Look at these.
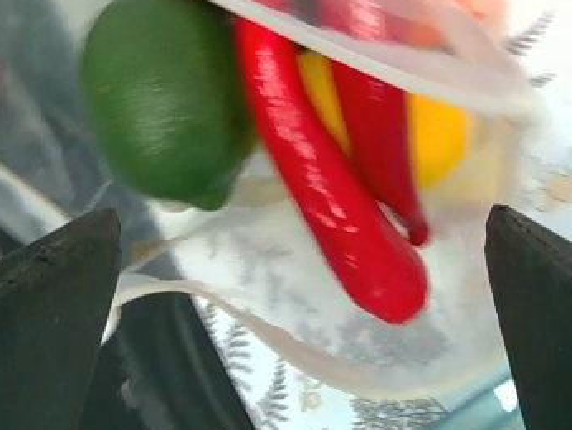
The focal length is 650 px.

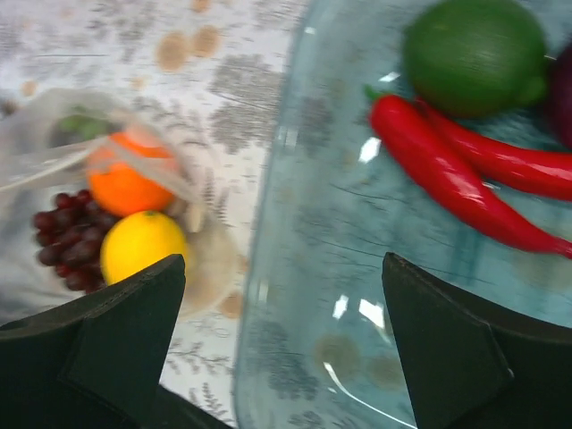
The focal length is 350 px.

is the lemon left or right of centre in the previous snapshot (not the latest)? right
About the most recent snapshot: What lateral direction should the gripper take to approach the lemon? left
